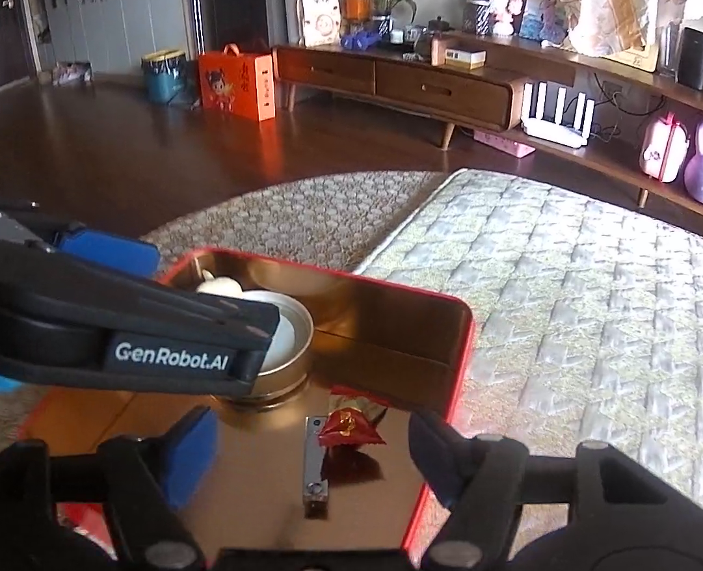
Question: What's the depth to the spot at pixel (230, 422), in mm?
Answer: About 267 mm from the camera.

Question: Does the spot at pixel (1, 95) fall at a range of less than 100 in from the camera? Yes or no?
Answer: No.

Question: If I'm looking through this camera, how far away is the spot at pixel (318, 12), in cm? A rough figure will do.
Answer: 192 cm from the camera.

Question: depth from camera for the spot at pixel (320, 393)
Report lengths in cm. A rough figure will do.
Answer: Roughly 28 cm from the viewpoint.

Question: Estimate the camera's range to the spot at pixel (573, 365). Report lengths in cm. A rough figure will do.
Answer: Estimated at 31 cm.

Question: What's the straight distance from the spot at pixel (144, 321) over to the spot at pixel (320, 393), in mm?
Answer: Approximately 194 mm.

